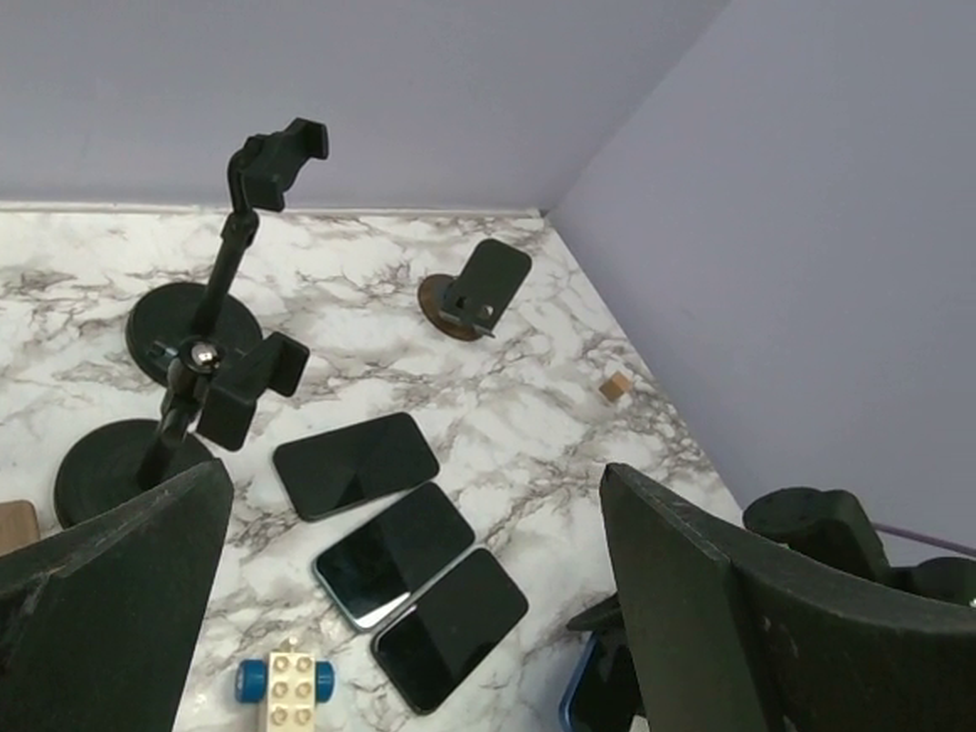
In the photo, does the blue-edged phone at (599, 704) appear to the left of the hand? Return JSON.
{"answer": false}
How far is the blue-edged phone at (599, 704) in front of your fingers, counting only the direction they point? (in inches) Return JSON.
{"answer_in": 2.1}
